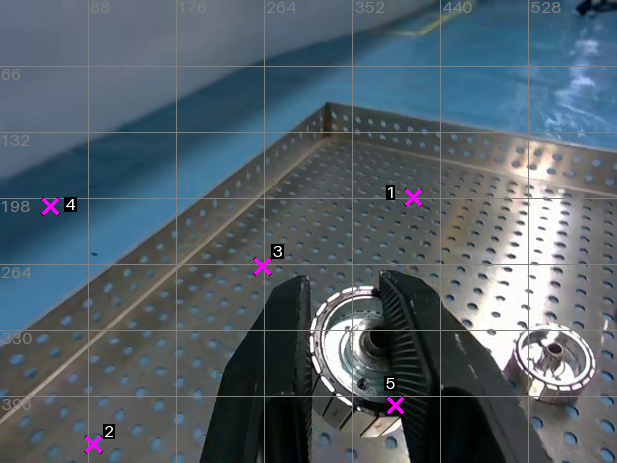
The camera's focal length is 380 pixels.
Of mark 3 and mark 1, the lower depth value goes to mark 3.
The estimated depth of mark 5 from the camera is 80 mm.
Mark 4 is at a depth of 422 mm.
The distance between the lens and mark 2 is 211 mm.
